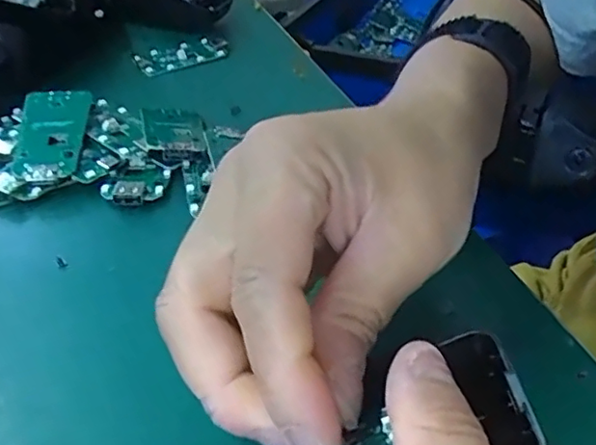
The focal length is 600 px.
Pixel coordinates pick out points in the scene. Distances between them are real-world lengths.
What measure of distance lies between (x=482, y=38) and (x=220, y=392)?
196 mm

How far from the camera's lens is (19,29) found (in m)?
0.350

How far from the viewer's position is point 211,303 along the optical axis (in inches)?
5.92

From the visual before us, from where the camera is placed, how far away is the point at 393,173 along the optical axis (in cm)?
16.2

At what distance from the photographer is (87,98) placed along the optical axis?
31.6 centimetres

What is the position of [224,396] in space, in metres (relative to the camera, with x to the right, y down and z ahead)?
(-0.018, 0.042, 0.144)

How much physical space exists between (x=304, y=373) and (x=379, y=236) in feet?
0.148

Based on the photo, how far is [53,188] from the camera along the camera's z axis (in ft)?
0.913

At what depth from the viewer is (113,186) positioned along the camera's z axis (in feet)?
0.909

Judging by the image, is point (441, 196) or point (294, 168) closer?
point (294, 168)

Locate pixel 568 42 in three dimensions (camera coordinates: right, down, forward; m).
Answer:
(0.134, -0.089, 0.295)

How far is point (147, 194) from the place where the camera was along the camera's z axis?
0.277 metres

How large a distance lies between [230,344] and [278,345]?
18 mm

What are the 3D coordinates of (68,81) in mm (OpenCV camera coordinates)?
(-156, -96, 409)

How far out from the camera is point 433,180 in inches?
6.71

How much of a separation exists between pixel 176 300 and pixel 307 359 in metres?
0.038

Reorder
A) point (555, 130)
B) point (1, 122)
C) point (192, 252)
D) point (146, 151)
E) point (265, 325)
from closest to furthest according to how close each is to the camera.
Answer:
point (265, 325), point (192, 252), point (555, 130), point (146, 151), point (1, 122)

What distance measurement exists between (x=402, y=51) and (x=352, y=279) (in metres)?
0.738

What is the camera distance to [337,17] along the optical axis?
0.807 meters

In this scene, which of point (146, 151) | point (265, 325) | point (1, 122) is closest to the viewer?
point (265, 325)

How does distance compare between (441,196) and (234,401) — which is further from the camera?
(441,196)

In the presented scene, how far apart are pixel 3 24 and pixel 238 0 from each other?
17.3 cm

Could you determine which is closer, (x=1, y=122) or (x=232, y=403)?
(x=232, y=403)
